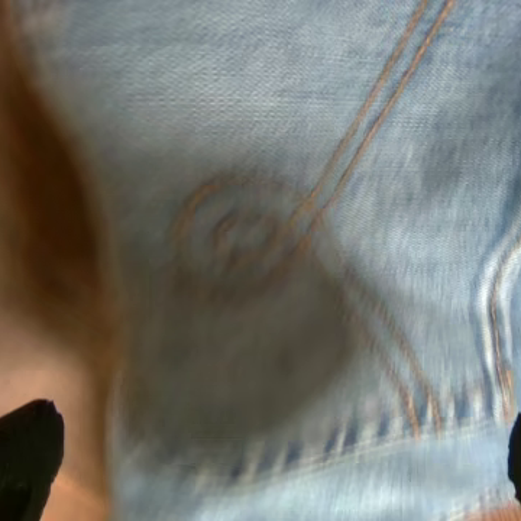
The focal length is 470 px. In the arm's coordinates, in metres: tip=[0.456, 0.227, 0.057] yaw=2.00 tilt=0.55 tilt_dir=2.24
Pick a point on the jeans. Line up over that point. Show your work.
Jeans: at (414, 183)
Where the gripper would land: (182, 312)
Gap right in the picture: about 0.043 m
Gap up in the picture: about 0.044 m
Picture right, in the arm's axes = (cos(yaw), sin(yaw)) = (cos(2.00), sin(2.00)) = (-0.416, 0.909)
Picture up, in the arm's axes = (-sin(yaw), cos(yaw)) = (-0.909, -0.416)
Move = gap right * picture right + gap up * picture up = 0.043 * (-0.416, 0.909) + 0.044 * (-0.909, -0.416) = (-0.058, 0.021) m
Target = tip + move = (0.456, 0.227) + (-0.058, 0.021) = (0.398, 0.248) m
Length of the move = sqrt((-0.058)^2 + 0.021^2) = 0.062 m
Lined up to begin with (within 0.02 m)? 0.062 >= 0.02, so no
